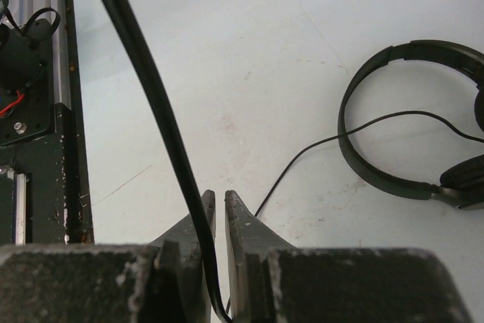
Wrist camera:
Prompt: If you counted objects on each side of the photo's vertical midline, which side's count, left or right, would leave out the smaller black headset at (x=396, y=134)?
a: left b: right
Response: a

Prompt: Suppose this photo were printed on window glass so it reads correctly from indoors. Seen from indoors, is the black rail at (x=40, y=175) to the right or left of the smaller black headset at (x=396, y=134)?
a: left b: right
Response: a

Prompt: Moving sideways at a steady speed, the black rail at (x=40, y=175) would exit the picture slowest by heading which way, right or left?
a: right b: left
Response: a

